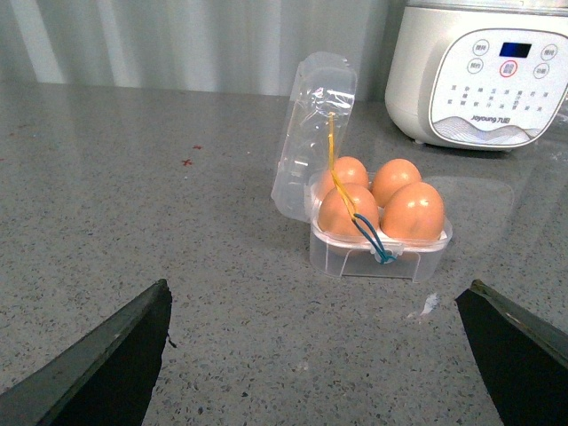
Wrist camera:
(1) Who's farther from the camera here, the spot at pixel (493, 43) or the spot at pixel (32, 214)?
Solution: It's the spot at pixel (493, 43).
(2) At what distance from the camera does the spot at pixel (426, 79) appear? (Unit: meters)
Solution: Around 0.429 m.
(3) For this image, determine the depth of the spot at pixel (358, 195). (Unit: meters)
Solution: The camera is 0.237 m from the spot at pixel (358, 195).
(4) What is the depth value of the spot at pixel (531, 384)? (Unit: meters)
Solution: About 0.076 m.
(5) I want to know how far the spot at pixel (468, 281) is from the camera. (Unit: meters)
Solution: It's 0.257 m away.
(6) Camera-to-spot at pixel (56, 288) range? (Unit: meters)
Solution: Its depth is about 0.231 m.
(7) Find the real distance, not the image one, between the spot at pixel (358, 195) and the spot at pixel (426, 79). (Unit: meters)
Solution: The distance is about 0.276 m.
